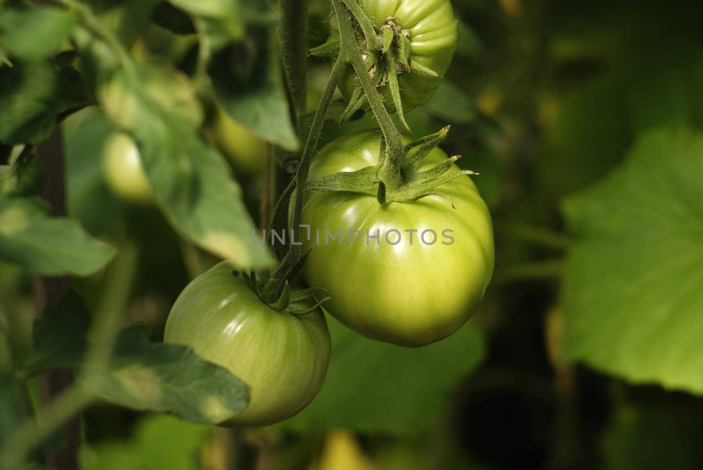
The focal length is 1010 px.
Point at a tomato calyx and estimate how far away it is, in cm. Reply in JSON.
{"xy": [407, 175], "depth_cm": 36.2}
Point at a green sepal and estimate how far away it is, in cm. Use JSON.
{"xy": [427, 186], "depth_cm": 35.3}
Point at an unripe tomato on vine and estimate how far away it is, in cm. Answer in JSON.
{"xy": [396, 247], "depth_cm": 34.9}
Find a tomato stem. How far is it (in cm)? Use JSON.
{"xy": [302, 180], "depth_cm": 34.0}
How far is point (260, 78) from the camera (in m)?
0.28
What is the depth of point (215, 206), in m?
0.27
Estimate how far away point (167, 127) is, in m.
0.27
